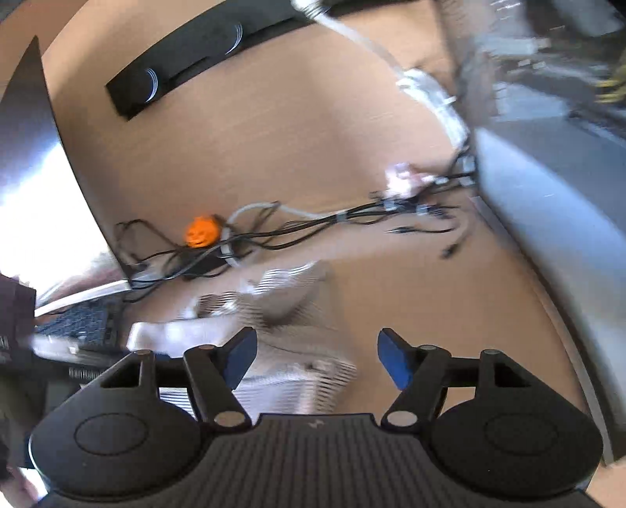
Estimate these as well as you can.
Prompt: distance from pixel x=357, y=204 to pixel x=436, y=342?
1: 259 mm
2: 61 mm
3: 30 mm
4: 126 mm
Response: 1

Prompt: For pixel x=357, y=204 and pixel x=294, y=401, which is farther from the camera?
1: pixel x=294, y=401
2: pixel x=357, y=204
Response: 2

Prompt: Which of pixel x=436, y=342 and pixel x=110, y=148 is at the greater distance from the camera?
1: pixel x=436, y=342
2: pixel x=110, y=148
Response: 2

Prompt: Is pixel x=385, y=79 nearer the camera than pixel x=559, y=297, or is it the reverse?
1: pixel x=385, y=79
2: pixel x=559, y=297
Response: 2

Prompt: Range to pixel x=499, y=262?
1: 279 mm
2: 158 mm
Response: 1

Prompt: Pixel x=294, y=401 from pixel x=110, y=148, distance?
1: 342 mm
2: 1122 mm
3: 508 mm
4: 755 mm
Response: 3

